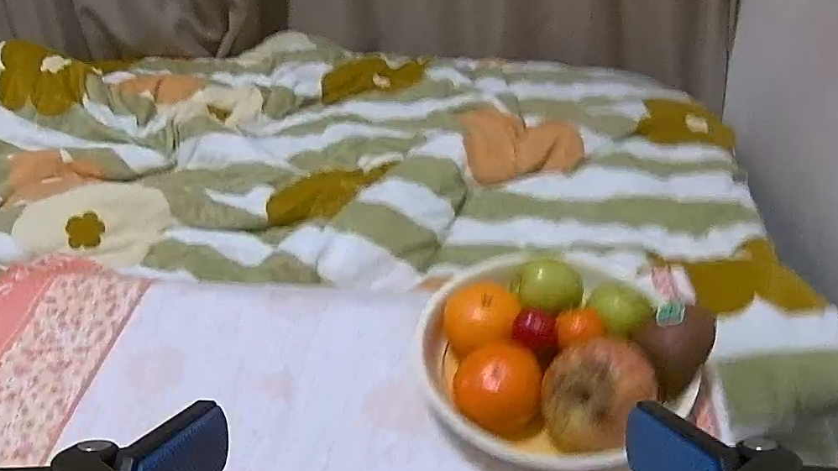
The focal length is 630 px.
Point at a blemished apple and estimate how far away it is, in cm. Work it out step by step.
Position in the image: (597, 380)
Endpoints: (599, 338), (599, 450)
Apparent size = 450 − 338 = 112 px
True size ≈ 6.7 cm
Distance = focal length × true size ÷ apparent size = 630 × 6.7 ÷ 112 = 37.7 cm
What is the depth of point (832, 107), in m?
0.881
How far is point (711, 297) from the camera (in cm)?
63.4
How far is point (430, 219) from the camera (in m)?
0.892
